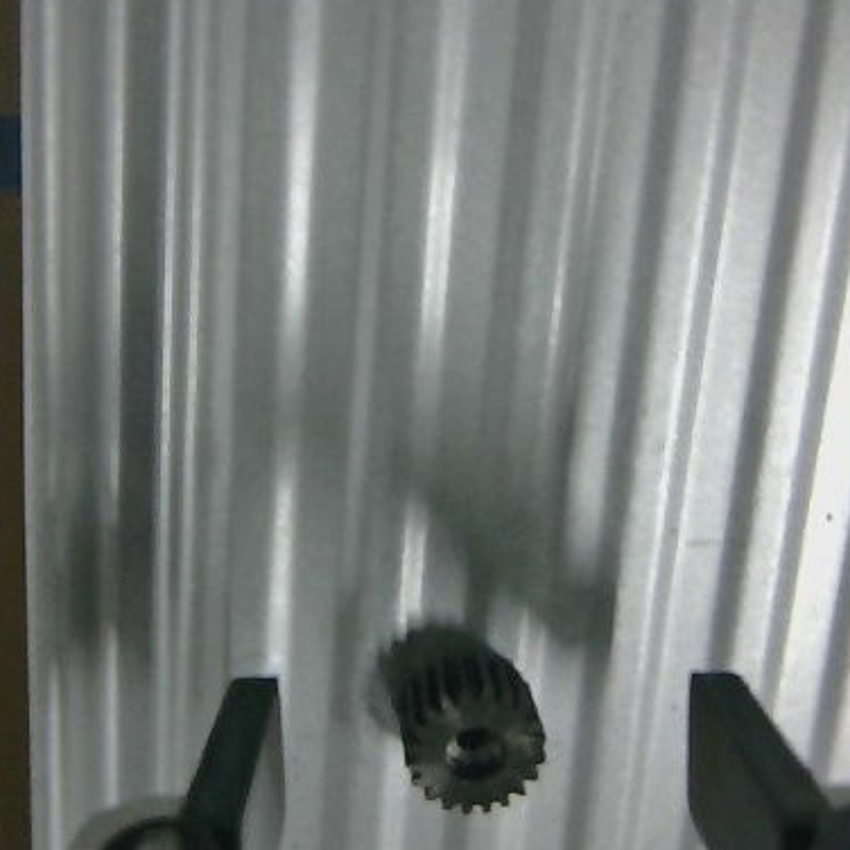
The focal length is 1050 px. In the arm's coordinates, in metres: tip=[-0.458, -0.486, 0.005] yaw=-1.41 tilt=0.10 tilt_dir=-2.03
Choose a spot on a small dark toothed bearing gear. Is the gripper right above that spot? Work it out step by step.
Small dark toothed bearing gear: pixel (473, 733)
Spot straight below the gripper: (482, 726)
Offset right in the image ≈ -0.002 m
Offset up in the image ≈ -0.001 m
Image right, in the arm's axes = (cos(yaw), sin(yaw)) = (cos(-1.41), sin(-1.41)) = (0.160, -0.987)
Image up, in the arm's axes = (-sin(yaw), cos(yaw)) = (0.987, 0.160)
Move = offset right * image right + offset up * image up = -0.002 * (0.160, -0.987) + (-0.001) * (0.987, 0.160) = (-0.001, 0.002) m
Goal = tip + move = (-0.458, -0.486) + (-0.001, 0.002) = (-0.459, -0.484) m
Distance to move = sqrt((-0.001)^2 + 0.002^2) = 0.002 m
Lined up (within 0.02 m)? 0.002 < 0.02, so yes
